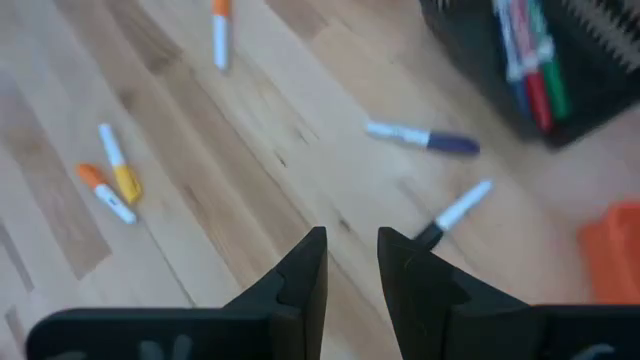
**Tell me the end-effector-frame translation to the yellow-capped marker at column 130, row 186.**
0.189 m to the left; 0.055 m down; 0.184 m forward

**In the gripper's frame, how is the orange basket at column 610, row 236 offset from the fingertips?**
0.148 m to the right; 0.035 m down; 0.059 m forward

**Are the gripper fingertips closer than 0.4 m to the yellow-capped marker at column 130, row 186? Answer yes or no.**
yes

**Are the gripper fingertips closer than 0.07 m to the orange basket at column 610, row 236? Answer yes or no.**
no

